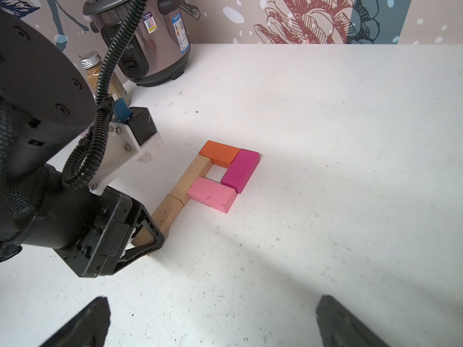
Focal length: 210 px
How far off is the jar from whoever took this picture? Tell me briefly. Around 43 cm.
Give the depth of the rice cooker relative to the camera. Tell me briefly. Roughly 47 cm.
Kindly provide the distance between the orange block seen at (222,153) and the jar seen at (90,60). Tell me briefly. approx 35 cm
Ignore everything else; how wide is the light pink block seen at (207,191)? Tell me briefly. roughly 3 cm
Tell me how far it is between the rice cooker seen at (153,60) and the light pink block seen at (207,191). Tell me briefly. It comes to 36 cm.
What distance separates the orange block seen at (222,153) from the camera? Tell me briefly. It's 31 cm away.
